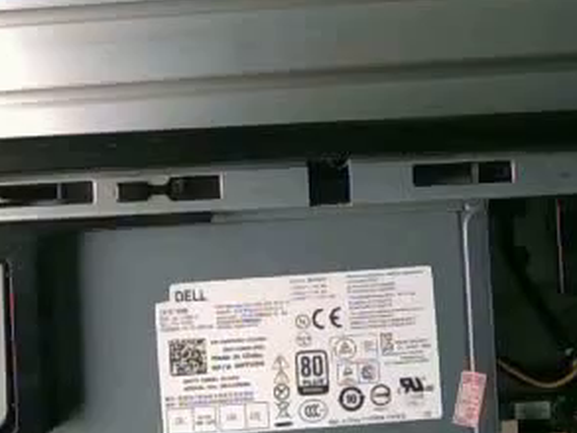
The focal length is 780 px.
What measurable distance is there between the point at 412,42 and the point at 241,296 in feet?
0.674

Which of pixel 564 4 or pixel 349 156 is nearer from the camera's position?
pixel 349 156

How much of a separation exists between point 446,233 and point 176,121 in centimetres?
19.2

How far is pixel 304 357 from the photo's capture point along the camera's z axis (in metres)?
0.215

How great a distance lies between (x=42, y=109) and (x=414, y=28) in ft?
0.601

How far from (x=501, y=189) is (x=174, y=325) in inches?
3.78

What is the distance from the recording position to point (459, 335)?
0.708 ft

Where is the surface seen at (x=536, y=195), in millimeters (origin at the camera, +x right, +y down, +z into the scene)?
(67, -6, 209)

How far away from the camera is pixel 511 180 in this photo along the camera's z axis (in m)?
0.208

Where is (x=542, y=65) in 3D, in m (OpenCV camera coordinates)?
(0.124, -0.073, 0.375)

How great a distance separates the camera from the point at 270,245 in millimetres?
215

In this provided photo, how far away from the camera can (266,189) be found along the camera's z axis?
8.15 inches

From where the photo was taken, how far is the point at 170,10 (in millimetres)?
376

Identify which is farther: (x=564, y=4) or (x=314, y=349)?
(x=564, y=4)

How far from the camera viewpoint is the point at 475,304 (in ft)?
0.709

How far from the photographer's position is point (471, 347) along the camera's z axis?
0.708ft

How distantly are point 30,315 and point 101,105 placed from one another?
7.33 inches

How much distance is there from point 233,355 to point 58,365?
0.048m

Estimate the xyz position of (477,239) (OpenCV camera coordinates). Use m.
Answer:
(0.053, 0.006, 0.216)

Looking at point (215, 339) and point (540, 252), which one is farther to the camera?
point (540, 252)

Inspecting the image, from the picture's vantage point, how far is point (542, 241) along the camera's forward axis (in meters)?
0.366
